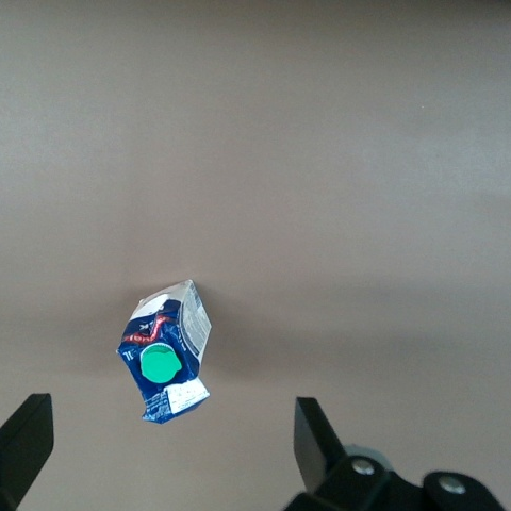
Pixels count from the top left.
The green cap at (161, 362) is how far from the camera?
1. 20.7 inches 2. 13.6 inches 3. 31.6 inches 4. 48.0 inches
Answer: 2. 13.6 inches
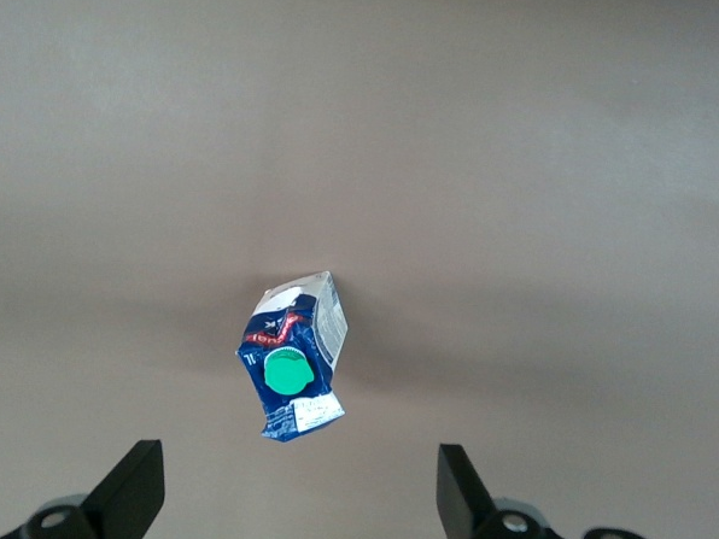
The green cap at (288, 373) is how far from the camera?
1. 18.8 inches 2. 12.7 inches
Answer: 2. 12.7 inches
